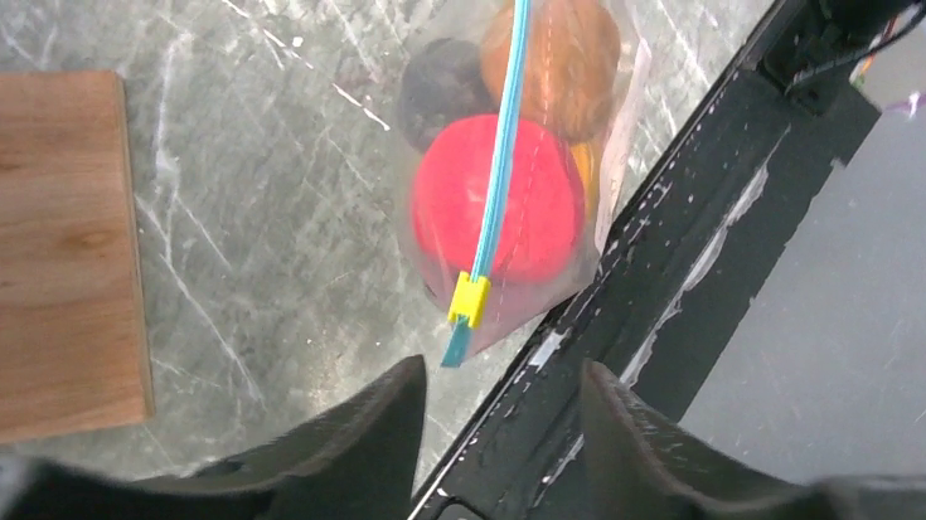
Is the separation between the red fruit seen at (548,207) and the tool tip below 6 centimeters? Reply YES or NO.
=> NO
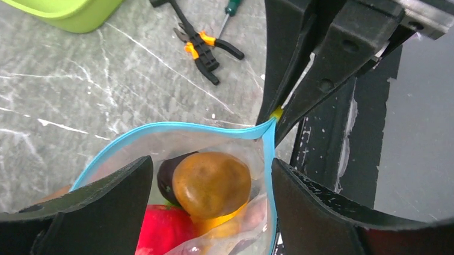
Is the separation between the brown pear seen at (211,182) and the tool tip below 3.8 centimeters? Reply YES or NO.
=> NO
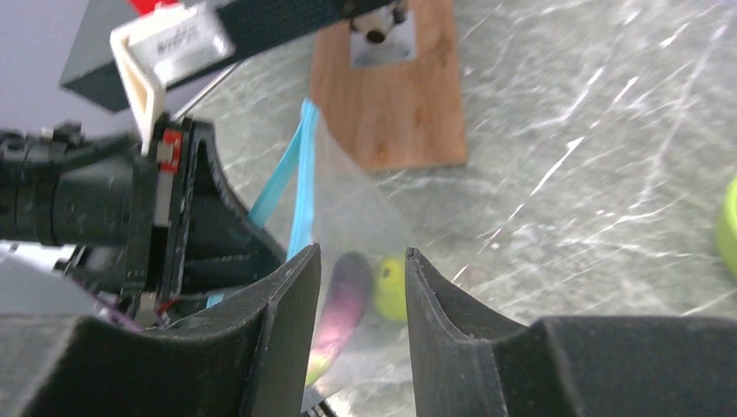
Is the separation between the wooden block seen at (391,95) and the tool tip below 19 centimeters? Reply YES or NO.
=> NO
